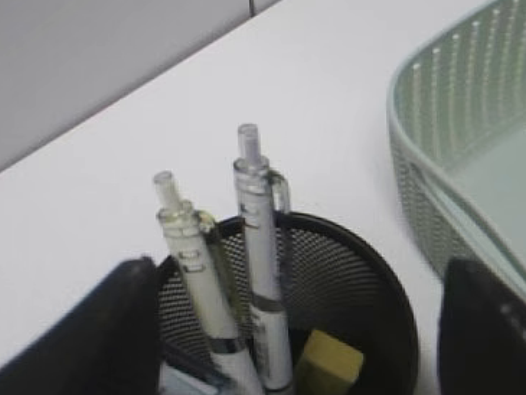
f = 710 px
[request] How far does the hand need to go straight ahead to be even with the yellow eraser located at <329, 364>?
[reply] About 8.1 cm
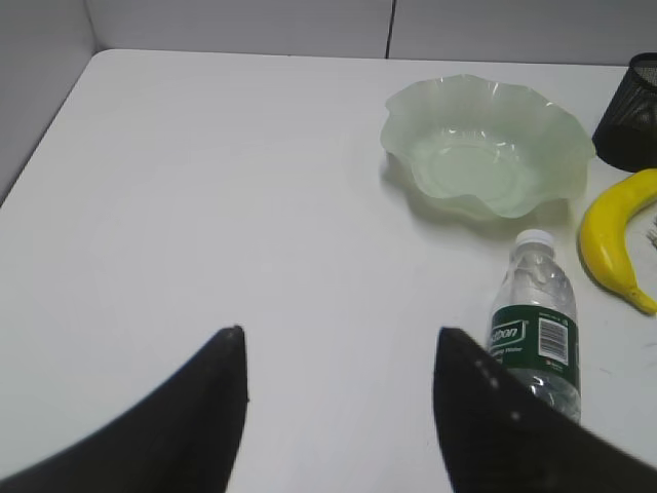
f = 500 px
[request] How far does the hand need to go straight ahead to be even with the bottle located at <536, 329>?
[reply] About 19.1 cm
